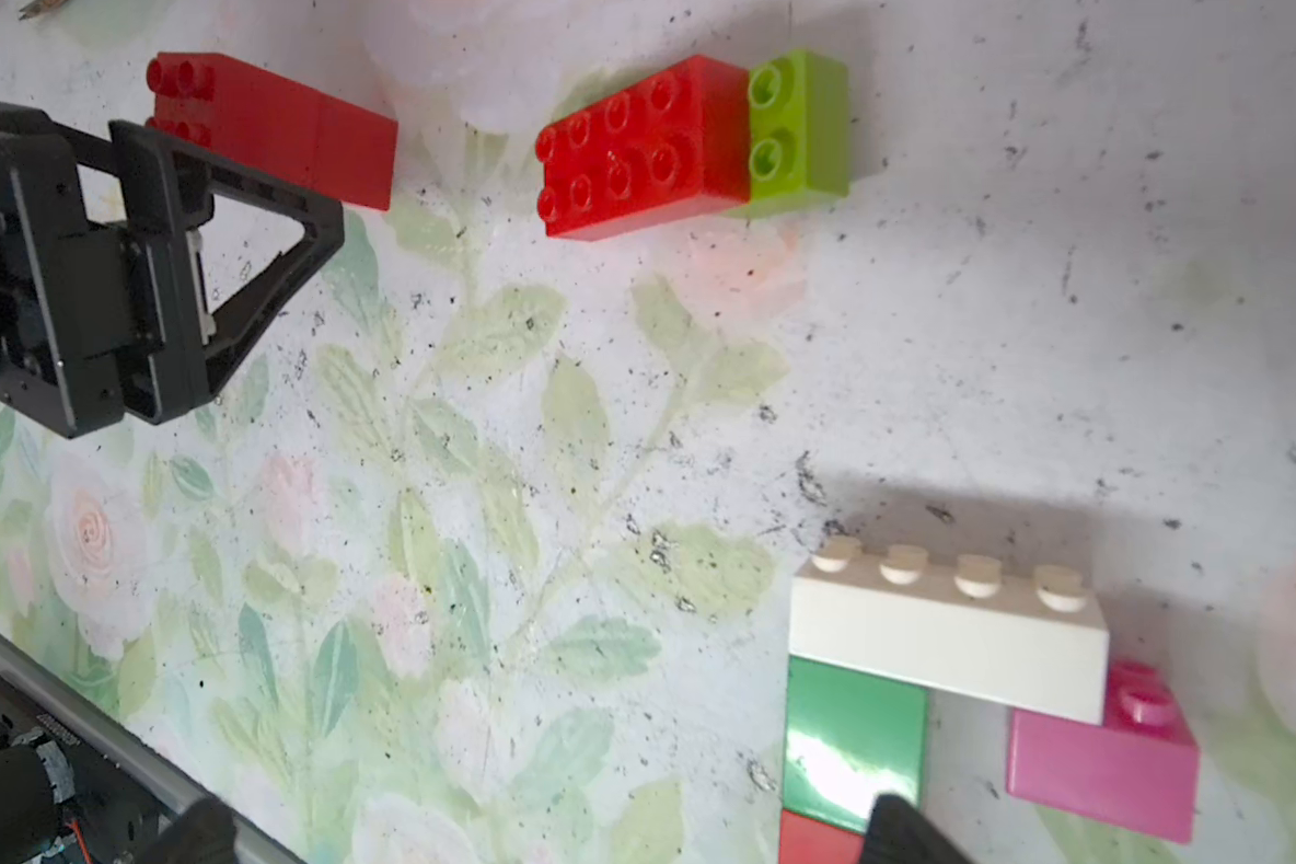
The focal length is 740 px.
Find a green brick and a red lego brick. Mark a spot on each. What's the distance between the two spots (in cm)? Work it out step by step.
Green brick: at (854, 715), depth: about 17.7 cm
Red lego brick: at (643, 158), depth: about 19.4 cm
Gap across the image: about 13.9 cm
Depth gap = 19.4 - 17.7 = 1.7 cm
Total distance = sqrt(gap across the image^2 + depth gap^2) = sqrt(13.9^2 + 1.7^2) = 14.0 cm
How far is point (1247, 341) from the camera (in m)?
0.158
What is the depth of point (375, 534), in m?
0.303
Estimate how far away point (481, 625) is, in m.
0.276
